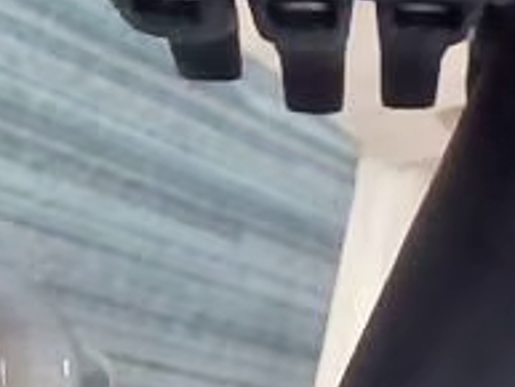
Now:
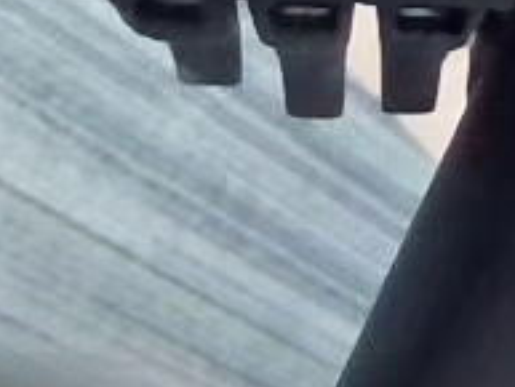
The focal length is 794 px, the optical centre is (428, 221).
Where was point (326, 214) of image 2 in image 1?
[108, 100]
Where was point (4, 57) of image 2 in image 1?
out of view
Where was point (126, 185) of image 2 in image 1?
out of view
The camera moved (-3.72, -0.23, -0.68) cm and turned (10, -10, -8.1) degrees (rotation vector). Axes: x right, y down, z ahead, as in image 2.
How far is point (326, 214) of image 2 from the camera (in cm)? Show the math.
Same point in image 1: (108, 100)
Lens distortion: small
Without the rotation = (108, 100) rotated by (-10, 10, 8.1) degrees = (272, 210)
Shift in x = 272 − 326 = -54 px
Pixels from centre = 272 − 428 = -156 px
Depth = (focal length × move right − pixels from centre × move ahead) / shift = (794 × (-3.72) − (-156) × (-0.68)) / (-54) = (-2953.68 − 106.08) / (-54) = -3059.76 / (-54) = 56.7 cm
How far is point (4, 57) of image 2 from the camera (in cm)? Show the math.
Same point in image 1: out of view, so can't triangulate
Estimated depth ≈ 46.8 cm
